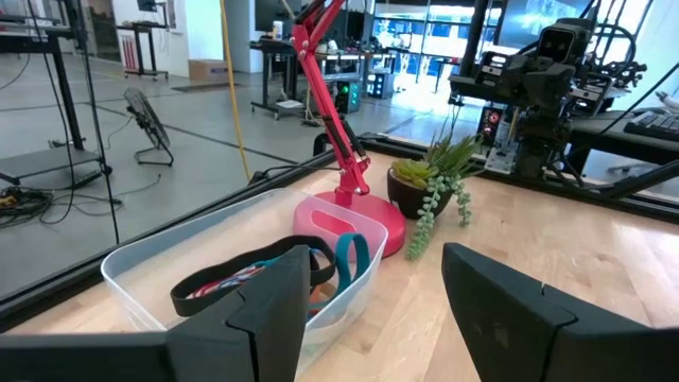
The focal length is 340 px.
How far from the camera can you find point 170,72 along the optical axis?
5.776 meters

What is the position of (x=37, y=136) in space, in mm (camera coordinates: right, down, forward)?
(-2649, -510, 2954)

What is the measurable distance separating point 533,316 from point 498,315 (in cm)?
1.3

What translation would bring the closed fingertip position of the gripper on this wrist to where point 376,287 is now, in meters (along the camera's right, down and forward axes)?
(0.026, 0.080, 0.259)

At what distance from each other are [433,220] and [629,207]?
0.432 metres

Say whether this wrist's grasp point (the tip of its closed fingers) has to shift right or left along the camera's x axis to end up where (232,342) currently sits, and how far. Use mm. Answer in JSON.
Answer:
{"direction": "left", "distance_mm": 27}

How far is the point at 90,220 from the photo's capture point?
1944 mm

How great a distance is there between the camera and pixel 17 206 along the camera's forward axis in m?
1.966

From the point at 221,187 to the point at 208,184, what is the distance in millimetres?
105

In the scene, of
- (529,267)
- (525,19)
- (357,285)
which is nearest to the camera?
(357,285)

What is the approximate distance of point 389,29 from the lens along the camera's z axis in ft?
15.008

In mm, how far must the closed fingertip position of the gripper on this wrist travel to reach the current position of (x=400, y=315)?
247

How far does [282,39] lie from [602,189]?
4.371m

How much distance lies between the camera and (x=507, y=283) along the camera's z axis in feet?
0.244

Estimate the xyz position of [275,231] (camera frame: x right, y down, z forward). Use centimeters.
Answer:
(-8.7, 4.8, 44.8)

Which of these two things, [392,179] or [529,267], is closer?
[529,267]

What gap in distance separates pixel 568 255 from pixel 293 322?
1.644 ft

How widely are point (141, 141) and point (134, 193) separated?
1.186m

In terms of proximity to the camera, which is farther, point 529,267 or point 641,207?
point 641,207

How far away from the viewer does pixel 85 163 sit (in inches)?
99.26

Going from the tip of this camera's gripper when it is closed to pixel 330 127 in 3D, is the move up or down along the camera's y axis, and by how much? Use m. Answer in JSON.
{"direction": "up", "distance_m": 0.108}

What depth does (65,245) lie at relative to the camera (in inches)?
67.22

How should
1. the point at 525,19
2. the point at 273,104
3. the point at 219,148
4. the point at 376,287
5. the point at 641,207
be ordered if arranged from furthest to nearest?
the point at 273,104 → the point at 219,148 → the point at 525,19 → the point at 641,207 → the point at 376,287

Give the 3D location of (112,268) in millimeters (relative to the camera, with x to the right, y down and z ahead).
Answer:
(-223, 72, 331)

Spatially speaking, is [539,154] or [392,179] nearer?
[392,179]

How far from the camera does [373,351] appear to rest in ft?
0.955

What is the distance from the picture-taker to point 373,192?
594 mm
